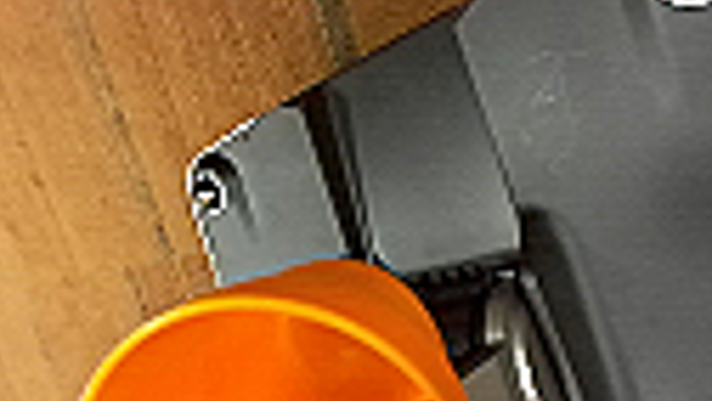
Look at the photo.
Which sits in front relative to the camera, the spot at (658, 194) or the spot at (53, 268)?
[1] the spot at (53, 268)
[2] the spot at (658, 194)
[2] the spot at (658, 194)
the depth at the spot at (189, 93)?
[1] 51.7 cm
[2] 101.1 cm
[2] 101.1 cm
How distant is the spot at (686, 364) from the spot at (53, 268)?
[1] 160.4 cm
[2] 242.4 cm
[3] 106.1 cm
[1] 160.4 cm
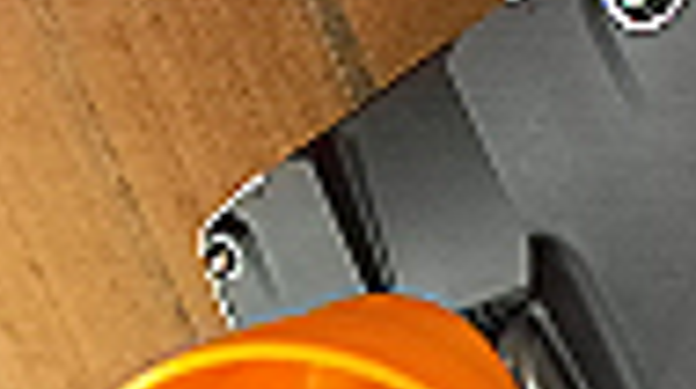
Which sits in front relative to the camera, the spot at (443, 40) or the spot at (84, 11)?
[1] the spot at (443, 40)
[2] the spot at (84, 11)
[1] the spot at (443, 40)
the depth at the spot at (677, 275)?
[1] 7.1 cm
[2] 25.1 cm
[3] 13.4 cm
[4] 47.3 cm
[4] 47.3 cm
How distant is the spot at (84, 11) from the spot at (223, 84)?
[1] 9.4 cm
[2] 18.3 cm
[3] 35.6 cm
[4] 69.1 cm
[3] 35.6 cm
